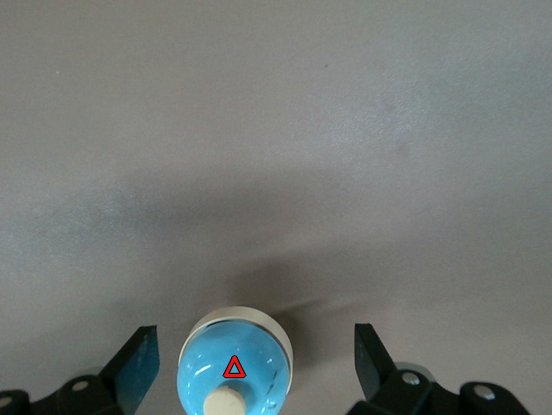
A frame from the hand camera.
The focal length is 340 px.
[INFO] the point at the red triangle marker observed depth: 0.159 meters
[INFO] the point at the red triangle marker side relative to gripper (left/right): left
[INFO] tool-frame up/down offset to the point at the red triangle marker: down by 0.015 meters
